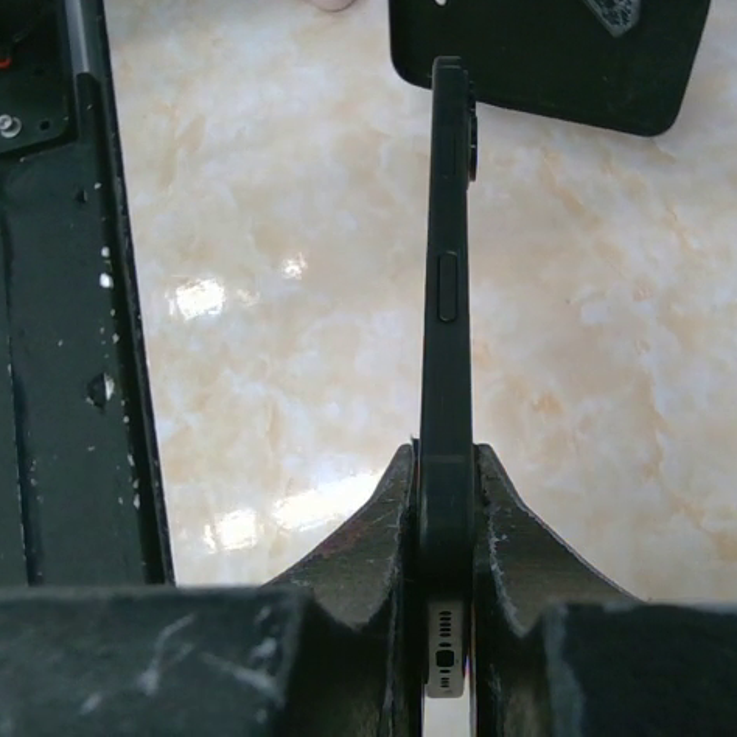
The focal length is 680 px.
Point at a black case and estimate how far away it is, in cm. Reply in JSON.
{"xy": [558, 59], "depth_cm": 33.8}
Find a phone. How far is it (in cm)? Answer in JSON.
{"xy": [448, 271], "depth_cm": 11.8}
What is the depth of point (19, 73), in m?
0.417
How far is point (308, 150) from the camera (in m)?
0.396
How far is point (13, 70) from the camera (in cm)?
41.8
